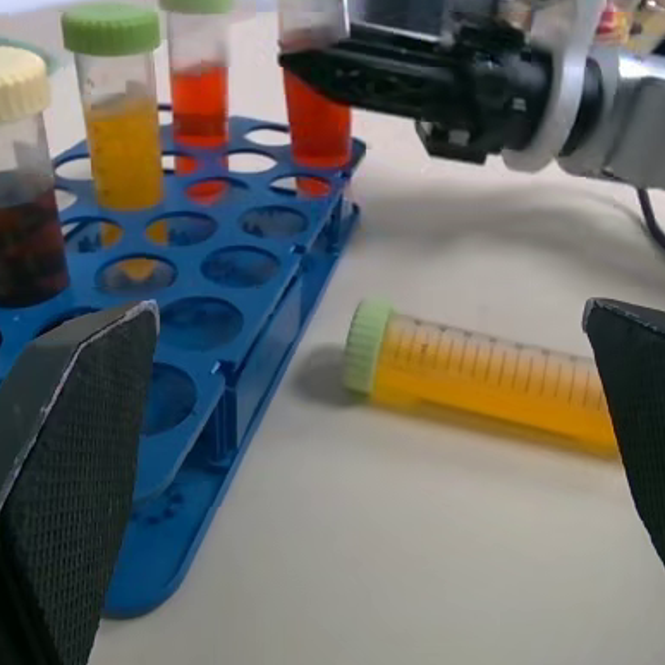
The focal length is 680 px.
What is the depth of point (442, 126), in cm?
31.3
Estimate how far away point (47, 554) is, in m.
0.065
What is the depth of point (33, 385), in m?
0.071
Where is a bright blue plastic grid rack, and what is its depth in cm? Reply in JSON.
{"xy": [236, 272], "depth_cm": 25.1}
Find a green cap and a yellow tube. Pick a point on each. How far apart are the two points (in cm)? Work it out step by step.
Green cap: pixel (107, 28), depth ≈ 24.0 cm
Yellow tube: pixel (416, 366), depth ≈ 24.5 cm
Offset in the image plane ≈ 16.4 cm
Depth offset = 24.5 - 24.0 = 0.5 cm
Total distance = √(offset in the image plane² + depth offset²) = √(16.4² + 0.5²) = 16.4 cm
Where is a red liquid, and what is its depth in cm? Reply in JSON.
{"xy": [7, 208], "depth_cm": 20.5}
